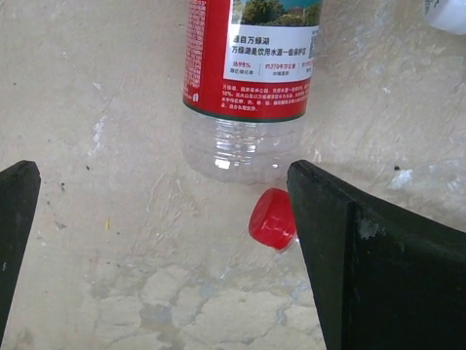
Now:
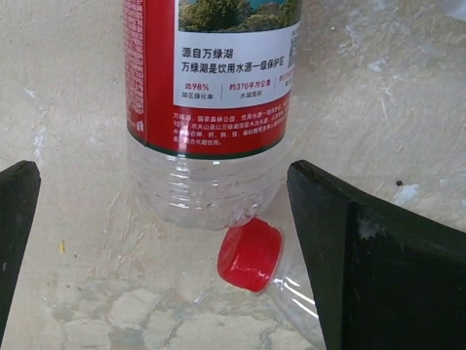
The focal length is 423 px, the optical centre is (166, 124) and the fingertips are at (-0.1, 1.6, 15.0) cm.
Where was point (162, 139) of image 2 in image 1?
[212, 105]
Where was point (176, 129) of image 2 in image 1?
[224, 97]
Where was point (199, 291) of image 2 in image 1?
[225, 268]
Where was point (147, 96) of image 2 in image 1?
[203, 72]
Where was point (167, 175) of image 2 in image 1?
[214, 135]
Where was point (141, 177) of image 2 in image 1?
[192, 141]
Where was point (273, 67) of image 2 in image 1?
[297, 55]
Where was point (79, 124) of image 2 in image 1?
[135, 112]
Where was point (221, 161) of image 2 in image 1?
[257, 124]
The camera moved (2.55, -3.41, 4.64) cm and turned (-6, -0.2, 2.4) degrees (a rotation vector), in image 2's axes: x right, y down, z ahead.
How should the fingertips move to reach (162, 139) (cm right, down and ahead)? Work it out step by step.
Same point in image 1: (212, 105)
Lens distortion: small
Without the rotation = (212, 105) rotated by (6, 0.2, -2.4) degrees = (212, 58)
Shift in y = 58 − 139 = -81 px
Pixels from centre = 58 − 124 = -66 px
Depth = (focal length × move down − pixels from centre × move ahead) ÷ shift = (423 × (-3.41) − (-66) × 4.64) ÷ (-81) = (-1442.43 − (-306.24)) ÷ (-81) = -1136.19 ÷ (-81) = 14.0 cm
Right of the camera = (x − centre x) × depth ÷ focal length = (162 − 166) × 14.0 ÷ 423 = -0.1 cm
Down from the camera = (y − centre y) × depth ÷ focal length = (139 − 124) × 14.0 ÷ 423 = 0.5 cm
From the fingertips = (right, down, depth) − fingertips = (-0.1, 0.5, 14.0) − (-0.1, 1.6, 15.0) = (0.0, -1.1, -1.0) cm
Between the fingers? maybe
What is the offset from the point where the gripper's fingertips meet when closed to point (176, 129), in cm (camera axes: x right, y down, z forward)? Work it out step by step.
Same point in image 1: (224, 97)
Lens distortion: small
Without the rotation = (224, 97) rotated by (6, 0.2, -2.4) degrees = (224, 50)
Shift in y = 50 − 129 = -79 px
Pixels from centre = 50 − 124 = -74 px
Depth = (focal length × move down − pixels from centre × move ahead) ÷ shift = (423 × (-3.41) − (-74) × 4.64) ÷ (-79) = (-1442.43 − (-343.36)) ÷ (-79) = -1099.07 ÷ (-79) = 13.9 cm
Right of the camera = (x − centre x) × depth ÷ focal length = (176 − 166) × 13.9 ÷ 423 = 0.3 cm
Down from the camera = (y − centre y) × depth ÷ focal length = (129 − 124) × 13.9 ÷ 423 = 0.2 cm
From the fingertips = (right, down, depth) − fingertips = (0.3, 0.2, 13.9) − (-0.1, 1.6, 15.0) = (0.4, -1.4, -1.1) cm
Between the fingers? maybe
